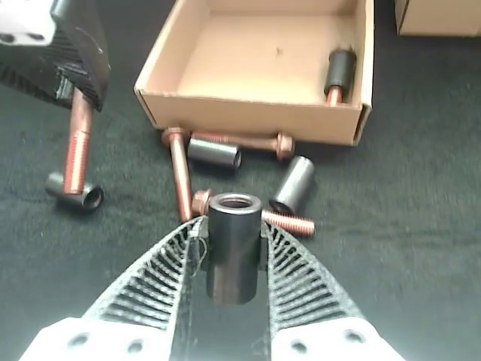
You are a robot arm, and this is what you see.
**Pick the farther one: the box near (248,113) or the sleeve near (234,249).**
The box.

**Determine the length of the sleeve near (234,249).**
About 4 centimeters.

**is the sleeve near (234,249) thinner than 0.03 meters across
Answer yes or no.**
Yes.

